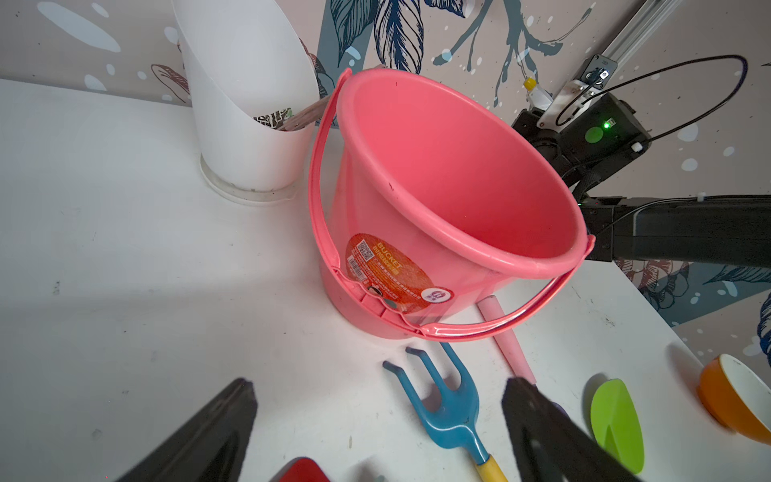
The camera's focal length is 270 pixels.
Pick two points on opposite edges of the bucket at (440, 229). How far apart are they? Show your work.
True span ~ 21.7 cm
Edges: (311, 161), (562, 287)
Apparent span = sqrt((562 - 311)**2 + (287 - 161)**2) = 281 px
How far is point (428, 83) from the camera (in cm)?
27.1
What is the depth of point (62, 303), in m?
0.204
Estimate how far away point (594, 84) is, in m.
0.347
